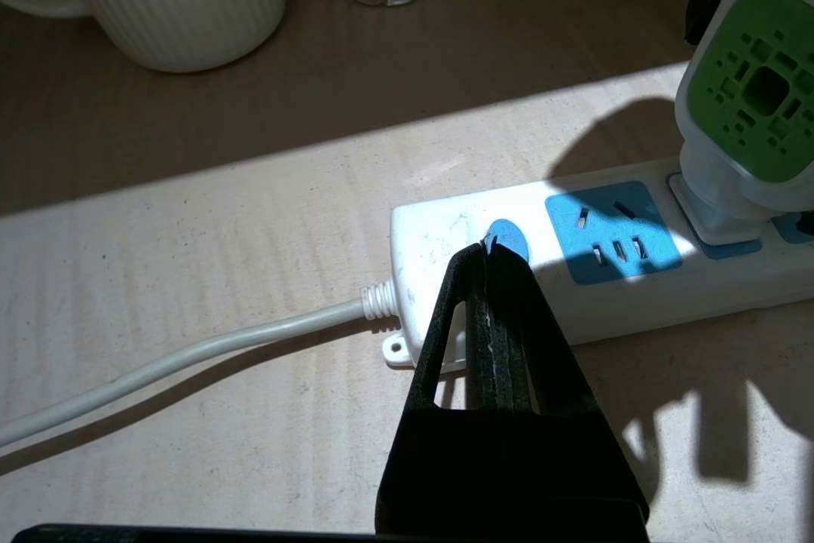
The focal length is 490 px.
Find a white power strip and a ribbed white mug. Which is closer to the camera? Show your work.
White power strip: pixel (767, 272), depth: about 14.0 cm
Ribbed white mug: pixel (178, 35), depth: about 22.6 cm
Depths: 14.0 < 22.6
Closer to the camera: white power strip
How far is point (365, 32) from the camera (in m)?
0.257
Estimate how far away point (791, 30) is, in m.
0.089
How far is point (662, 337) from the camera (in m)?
0.163
